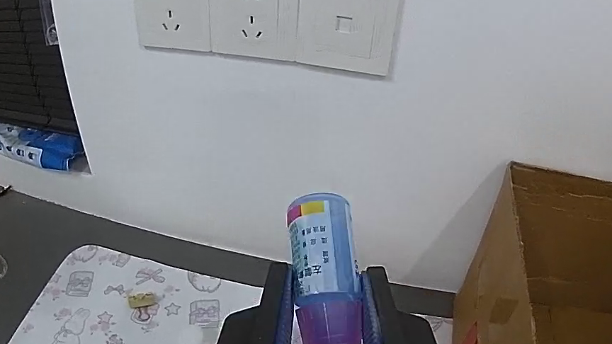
1. Someone sharing the camera's viewpoint is told to glance toward the gold binder clip. With 12 o'clock straight ahead, should they glance nearer 9 o'clock or 3 o'clock?
9 o'clock.
2. Between the gold binder clip and the image centre, which has the larger pixel x-coordinate, the object or the centre?
The centre.
